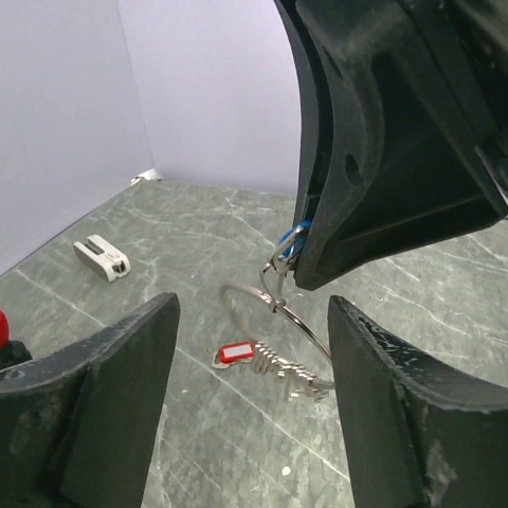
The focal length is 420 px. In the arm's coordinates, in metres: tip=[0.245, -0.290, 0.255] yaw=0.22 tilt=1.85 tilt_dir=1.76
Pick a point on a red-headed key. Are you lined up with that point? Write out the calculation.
Red-headed key: pixel (236, 354)
Going straight down, the gripper lands: below the image
Error right in the image ≈ -0.062 m
Error up in the image ≈ 0.199 m
Image right, in the arm's axes = (cos(yaw), sin(yaw)) = (cos(0.22), sin(0.22)) = (0.976, 0.218)
Image up, in the arm's axes = (-sin(yaw), cos(yaw)) = (-0.218, 0.976)
Move = error right · image right + error up · image up = -0.062 · (0.976, 0.218) + 0.199 · (-0.218, 0.976) = (-0.104, 0.181) m
Target = tip + move = (0.245, -0.290) + (-0.104, 0.181) = (0.141, -0.109) m
Distance to move = √((-0.104)² + 0.181²) = 0.209 m
Lined up (within 0.02 m)? 0.209 ≥ 0.02, so no
